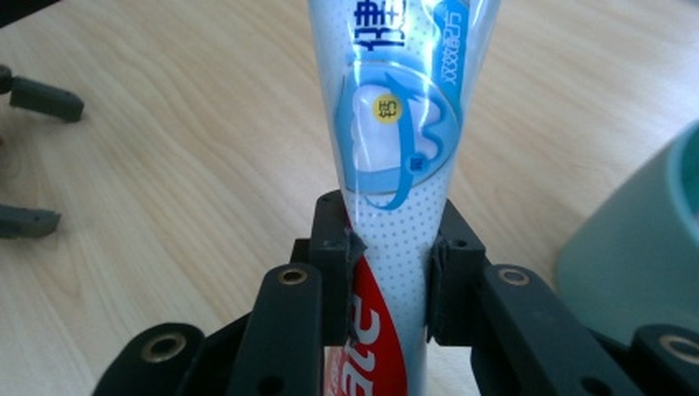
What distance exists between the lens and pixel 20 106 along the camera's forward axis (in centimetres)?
25.4

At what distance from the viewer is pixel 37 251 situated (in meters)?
0.227

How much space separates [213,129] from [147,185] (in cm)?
6.0

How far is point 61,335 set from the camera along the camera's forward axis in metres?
0.201

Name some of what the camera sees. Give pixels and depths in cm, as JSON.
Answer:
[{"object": "toothpaste tube", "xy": [396, 155], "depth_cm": 6.5}]

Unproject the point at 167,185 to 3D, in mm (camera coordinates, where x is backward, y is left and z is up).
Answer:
(-245, 124, 8)

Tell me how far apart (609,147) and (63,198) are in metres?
0.375

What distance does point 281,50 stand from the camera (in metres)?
0.302

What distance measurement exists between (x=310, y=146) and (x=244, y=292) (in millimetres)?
108

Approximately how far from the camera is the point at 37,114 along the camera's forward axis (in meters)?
0.282

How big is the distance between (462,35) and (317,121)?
0.685 ft

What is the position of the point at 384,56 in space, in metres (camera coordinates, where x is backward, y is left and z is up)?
(-0.062, -0.006, 0.024)

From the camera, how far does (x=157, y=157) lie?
0.842 ft

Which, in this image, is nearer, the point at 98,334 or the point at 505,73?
the point at 98,334

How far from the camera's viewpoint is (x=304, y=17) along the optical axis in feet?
1.054

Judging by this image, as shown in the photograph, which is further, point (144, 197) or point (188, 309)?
point (144, 197)

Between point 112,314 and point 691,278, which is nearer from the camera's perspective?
point 691,278

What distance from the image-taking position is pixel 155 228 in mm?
230
